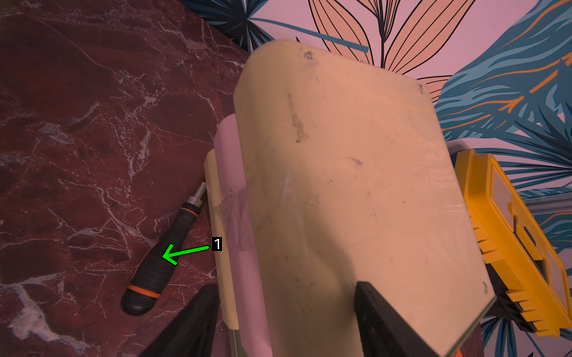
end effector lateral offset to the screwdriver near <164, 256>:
Left: 13.8 cm
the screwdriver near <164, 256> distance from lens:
22.7 cm
